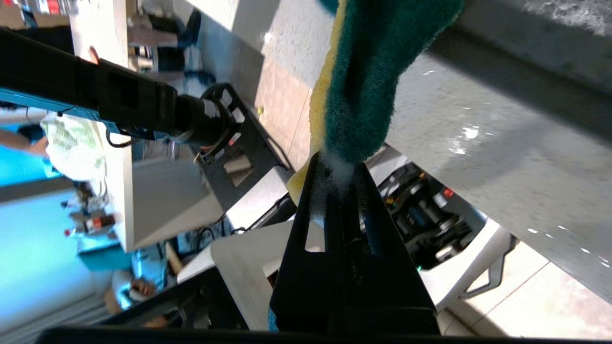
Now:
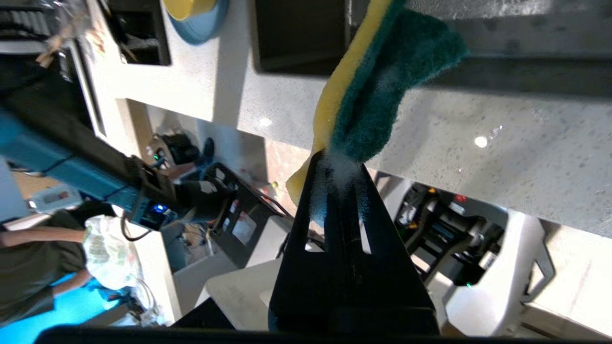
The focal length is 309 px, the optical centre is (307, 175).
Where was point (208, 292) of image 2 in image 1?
[212, 256]
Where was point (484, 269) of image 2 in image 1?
[438, 261]
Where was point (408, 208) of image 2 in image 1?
[392, 184]
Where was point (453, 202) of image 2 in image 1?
[439, 194]
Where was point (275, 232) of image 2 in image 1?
[274, 185]
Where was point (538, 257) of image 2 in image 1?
[492, 266]
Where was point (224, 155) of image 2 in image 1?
[214, 60]
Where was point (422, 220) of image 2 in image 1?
[401, 198]
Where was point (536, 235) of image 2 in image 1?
[501, 248]
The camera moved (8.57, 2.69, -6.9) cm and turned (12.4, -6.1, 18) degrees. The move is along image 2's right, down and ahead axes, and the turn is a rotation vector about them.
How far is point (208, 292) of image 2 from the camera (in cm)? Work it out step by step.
Match in image 1: (212, 256)
Lens distortion: small
Without the rotation = (212, 256) rotated by (-12.4, 6.1, -18) degrees = (282, 352)
Parallax in x = 282 - 208 = 74 px
Pixels from centre = 282 - 307 = -25 px
Depth = (focal length * move right - pixels from centre * move ahead) / parallax = (309 * 8.57 - (-25) * (-6.9)) / 74 = (2648.13 - 172.5) / 74 = 2475.63 / 74 = 33.5 cm
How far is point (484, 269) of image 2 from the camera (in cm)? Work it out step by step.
Match in image 1: (438, 261)
Lens distortion: small
Without the rotation = (438, 261) rotated by (-12.4, 6.1, -18) degrees = (525, 287)
Parallax in x = 525 - 484 = 41 px
Pixels from centre = 525 - 307 = 218 px
Depth = (focal length * move right - pixels from centre * move ahead) / parallax = (309 * 8.57 - 218 * (-6.9)) / 41 = (2648.13 - (-1504.2)) / 41 = 4152.33 / 41 = 101.3 cm
